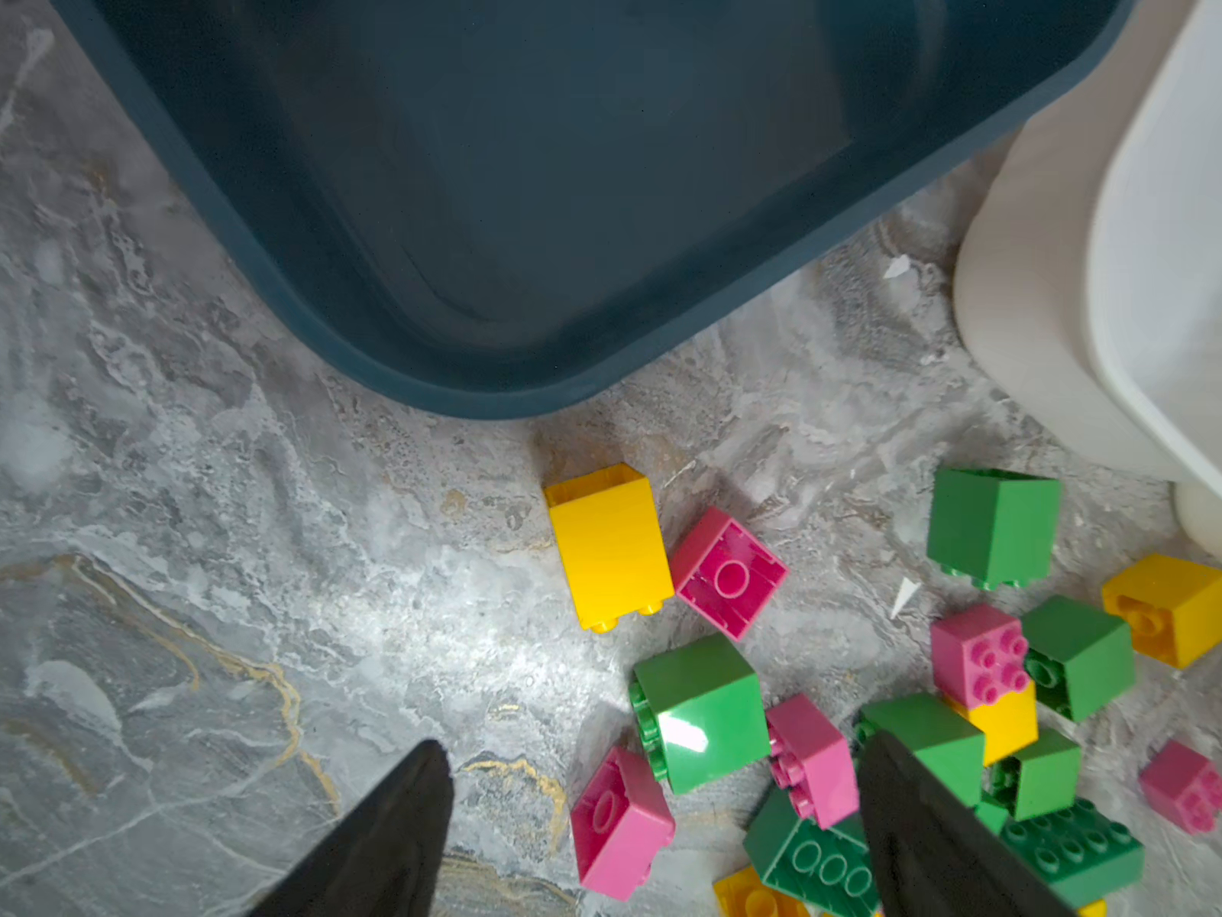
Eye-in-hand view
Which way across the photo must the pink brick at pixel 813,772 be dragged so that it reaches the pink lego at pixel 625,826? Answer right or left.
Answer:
left
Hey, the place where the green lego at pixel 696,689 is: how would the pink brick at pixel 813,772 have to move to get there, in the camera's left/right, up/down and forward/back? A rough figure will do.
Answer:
left 47 millimetres, up 36 millimetres, back 16 millimetres
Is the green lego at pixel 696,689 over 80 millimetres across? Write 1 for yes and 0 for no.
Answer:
0
